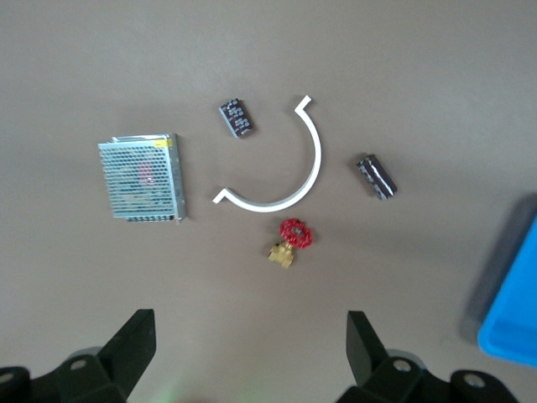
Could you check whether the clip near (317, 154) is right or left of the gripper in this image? right
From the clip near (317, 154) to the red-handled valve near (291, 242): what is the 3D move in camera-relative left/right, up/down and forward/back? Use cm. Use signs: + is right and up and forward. (-3.5, -12.1, +1.4)
